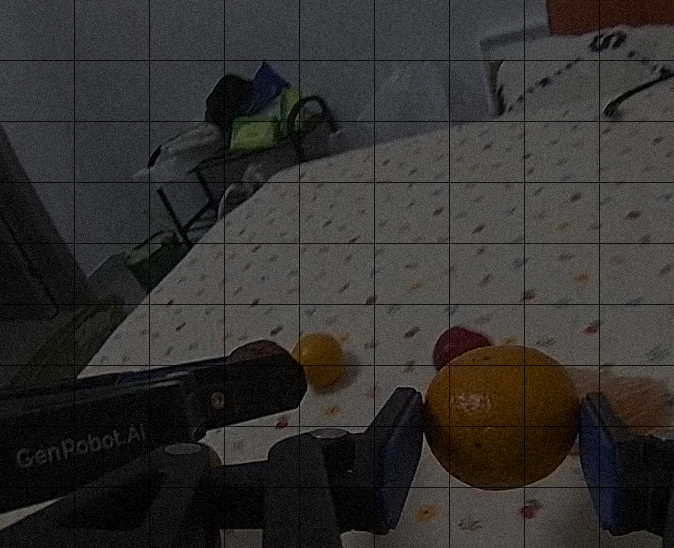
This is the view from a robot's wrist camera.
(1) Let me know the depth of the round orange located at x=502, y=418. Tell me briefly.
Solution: About 4.9 inches from the camera.
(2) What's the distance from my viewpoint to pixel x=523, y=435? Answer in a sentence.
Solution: It's about 4.8 inches away.
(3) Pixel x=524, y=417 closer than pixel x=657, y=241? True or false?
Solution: true
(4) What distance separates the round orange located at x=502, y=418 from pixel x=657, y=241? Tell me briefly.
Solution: Around 8.0 inches.
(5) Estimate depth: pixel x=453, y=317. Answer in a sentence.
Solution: It's about 12.1 inches away.
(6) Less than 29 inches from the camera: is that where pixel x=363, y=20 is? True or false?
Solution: false
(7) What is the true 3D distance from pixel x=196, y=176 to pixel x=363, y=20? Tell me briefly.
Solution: roughly 33.9 inches
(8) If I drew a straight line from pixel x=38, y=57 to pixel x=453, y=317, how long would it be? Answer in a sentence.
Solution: They're about 103.6 inches apart.
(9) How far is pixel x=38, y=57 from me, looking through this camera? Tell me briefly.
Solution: Estimated at 95.6 inches.
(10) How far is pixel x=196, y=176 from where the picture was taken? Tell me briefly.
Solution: Roughly 91.9 inches from the viewpoint.
